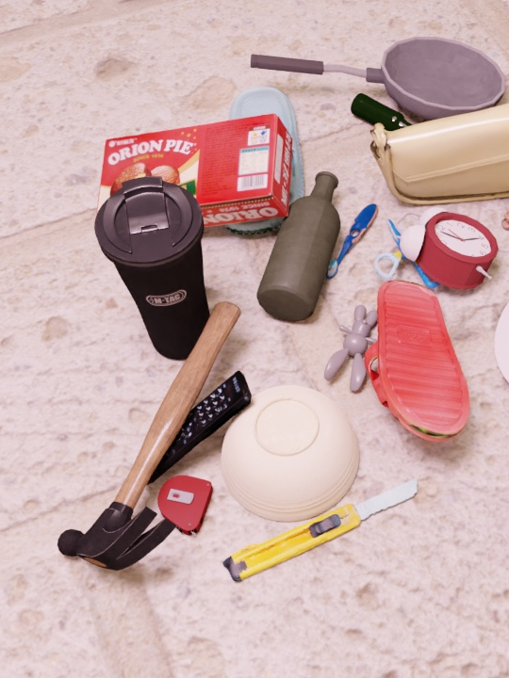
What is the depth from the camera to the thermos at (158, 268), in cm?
93.3
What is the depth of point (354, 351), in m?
0.987
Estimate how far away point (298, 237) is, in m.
1.023
